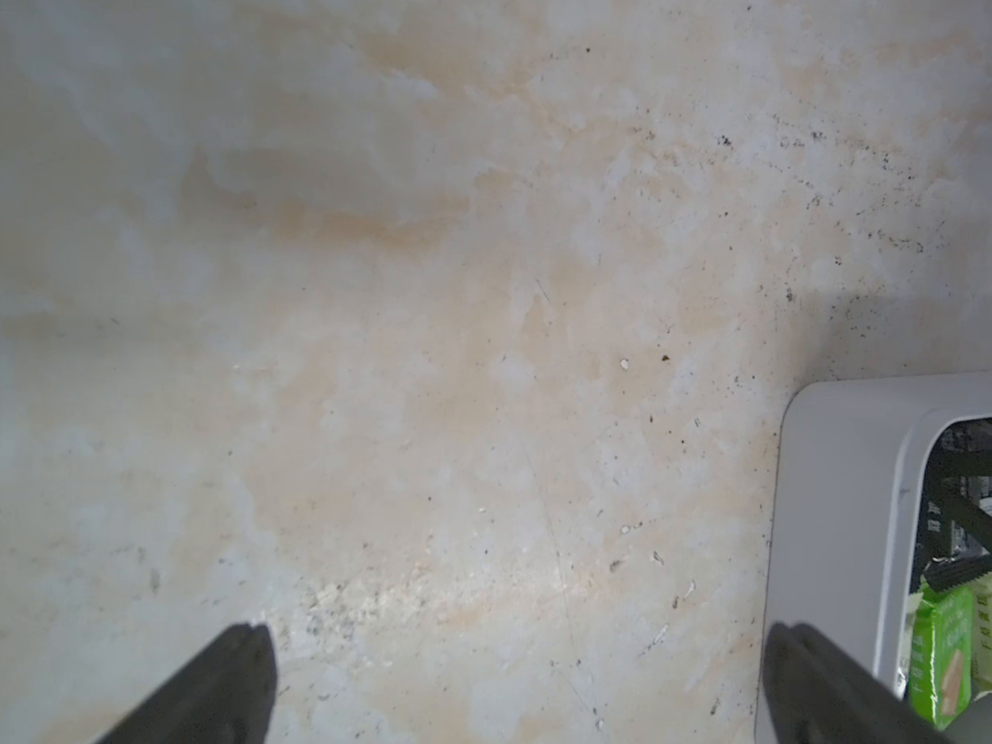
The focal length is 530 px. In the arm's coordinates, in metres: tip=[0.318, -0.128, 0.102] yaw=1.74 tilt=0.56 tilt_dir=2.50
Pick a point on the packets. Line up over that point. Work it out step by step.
Packets: pixel (943, 641)
Going straight down, the gripper lands at: (382, 459)
Error right in the image ≈ 0.256 m
Error up in the image ≈ -0.109 m
Image right, in the arm's axes = (cos(yaw), sin(yaw)) = (cos(1.74), sin(1.74)) = (-0.168, 0.986)
Image up, in the arm's axes = (-sin(yaw), cos(yaw)) = (-0.986, -0.168)
Move = error right × image right + error up × image up = 0.256 × (-0.168, 0.986) + (-0.109) × (-0.986, -0.168) = (0.064, 0.271) m
Goal = tip + move = (0.318, -0.128) + (0.064, 0.271) = (0.382, 0.143) m
Distance to move = √(0.064² + 0.271²) = 0.278 m
Lined up to begin with (within 0.02 m)? 0.278 ≥ 0.02, so no
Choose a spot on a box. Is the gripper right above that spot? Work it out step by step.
Box: pixel (828, 493)
Going straight down, the gripper lands at: (382, 459)
Error right in the image ≈ 0.180 m
Error up in the image ≈ -0.031 m
Image right, in the arm's axes = (cos(yaw), sin(yaw)) = (cos(1.74), sin(1.74)) = (-0.168, 0.986)
Image up, in the arm's axes = (-sin(yaw), cos(yaw)) = (-0.986, -0.168)
Move = error right × image right + error up × image up = 0.180 × (-0.168, 0.986) + (-0.031) × (-0.986, -0.168) = (0.000, 0.183) m
Goal = tip + move = (0.318, -0.128) + (0.000, 0.183) = (0.318, 0.055) m
Distance to move = √(0.000² + 0.183²) = 0.183 m
Lined up (within 0.02 m)? 0.183 ≥ 0.02, so no
